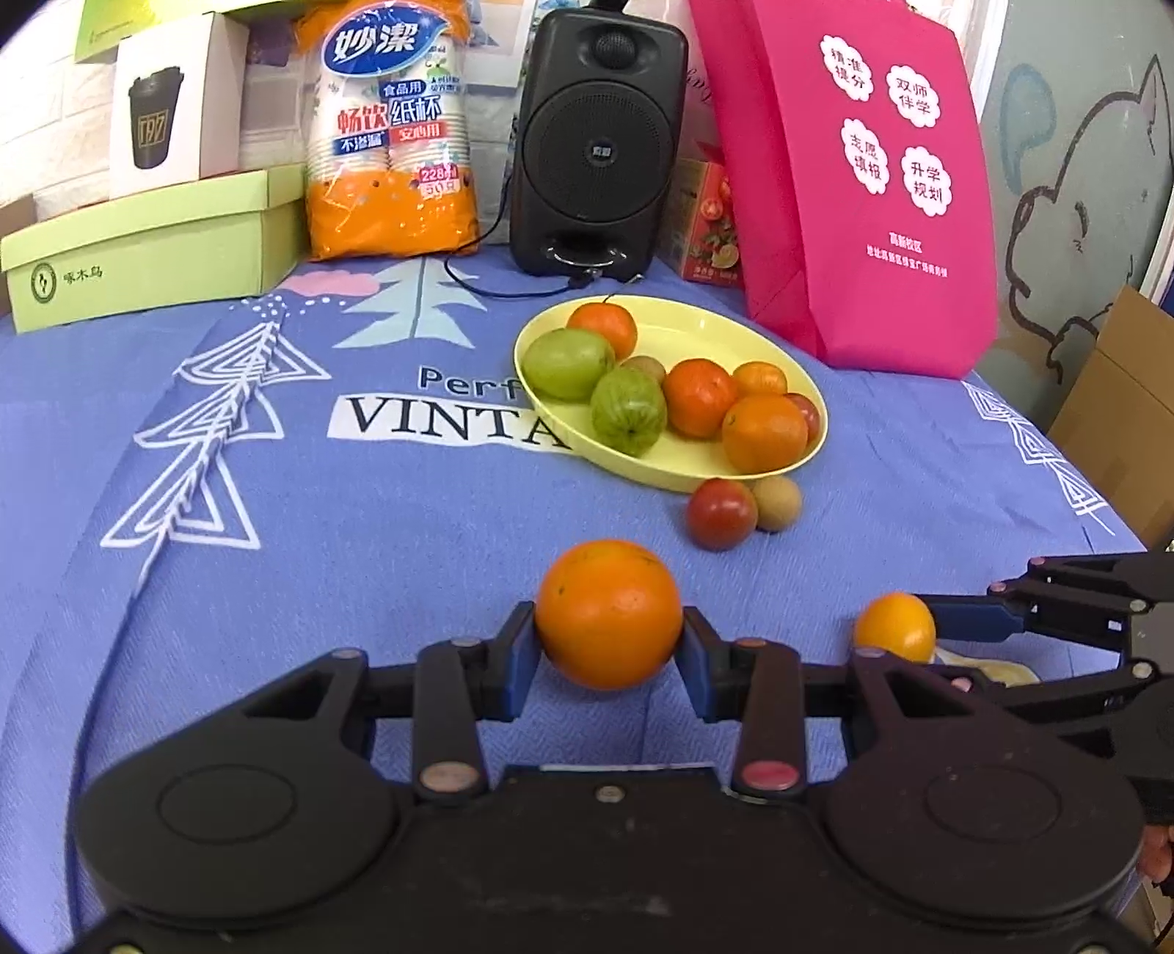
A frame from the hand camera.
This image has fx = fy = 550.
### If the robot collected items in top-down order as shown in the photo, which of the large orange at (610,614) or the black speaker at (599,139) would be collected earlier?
the black speaker

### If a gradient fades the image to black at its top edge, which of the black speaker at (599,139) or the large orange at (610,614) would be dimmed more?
the black speaker

